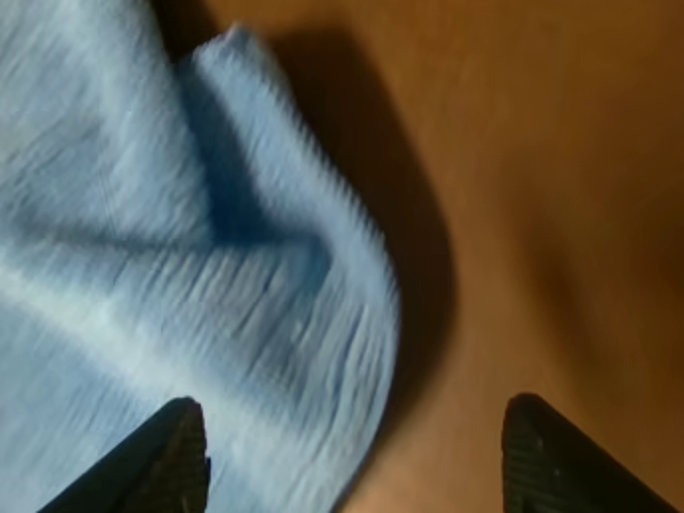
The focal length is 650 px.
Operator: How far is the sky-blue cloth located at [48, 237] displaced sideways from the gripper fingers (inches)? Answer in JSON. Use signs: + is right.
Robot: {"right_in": -3.7}
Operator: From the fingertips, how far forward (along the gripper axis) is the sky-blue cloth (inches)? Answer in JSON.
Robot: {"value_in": 4.3}
